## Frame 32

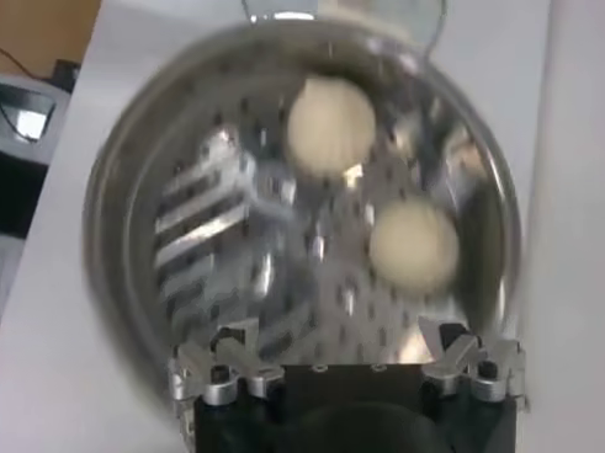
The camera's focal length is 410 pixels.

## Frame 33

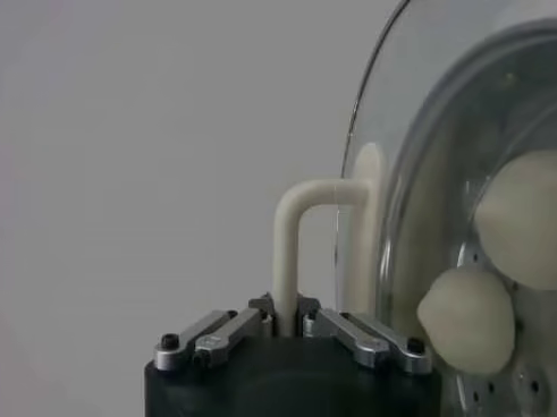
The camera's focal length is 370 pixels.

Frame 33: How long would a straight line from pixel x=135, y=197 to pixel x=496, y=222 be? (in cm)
44 cm
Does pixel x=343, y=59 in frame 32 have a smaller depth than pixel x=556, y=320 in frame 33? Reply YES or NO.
NO
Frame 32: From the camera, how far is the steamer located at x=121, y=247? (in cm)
31 cm
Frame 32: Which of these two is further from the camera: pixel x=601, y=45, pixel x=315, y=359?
pixel x=601, y=45
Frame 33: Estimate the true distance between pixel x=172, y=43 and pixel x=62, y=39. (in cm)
15 cm
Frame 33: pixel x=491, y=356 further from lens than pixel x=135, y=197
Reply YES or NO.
NO
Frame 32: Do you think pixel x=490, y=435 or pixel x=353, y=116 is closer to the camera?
pixel x=490, y=435
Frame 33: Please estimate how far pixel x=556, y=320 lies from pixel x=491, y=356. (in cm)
5 cm
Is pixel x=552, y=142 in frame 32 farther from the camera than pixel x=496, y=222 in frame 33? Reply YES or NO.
YES
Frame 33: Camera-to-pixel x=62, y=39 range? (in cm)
49 cm
